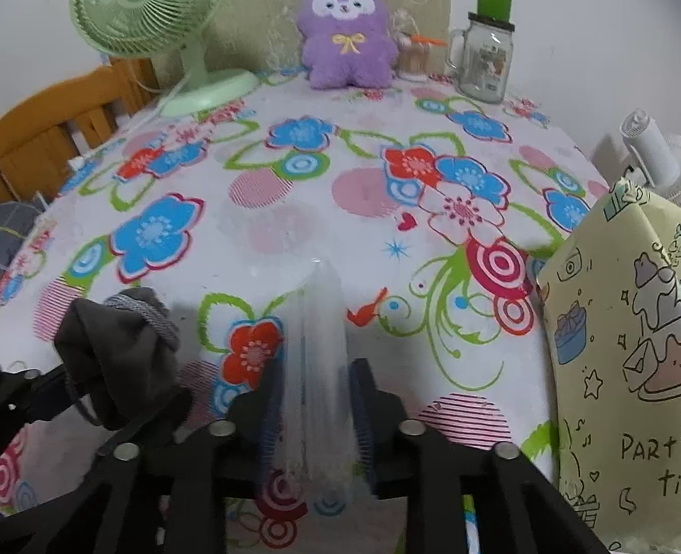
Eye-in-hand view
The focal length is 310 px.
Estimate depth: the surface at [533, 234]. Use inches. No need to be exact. 8 in
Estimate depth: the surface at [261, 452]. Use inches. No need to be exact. 3 in
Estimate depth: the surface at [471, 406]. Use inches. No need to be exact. 5 in
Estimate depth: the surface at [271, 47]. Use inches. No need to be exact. 18 in
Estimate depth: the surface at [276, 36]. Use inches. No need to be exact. 17 in
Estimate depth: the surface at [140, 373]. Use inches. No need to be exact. 4 in
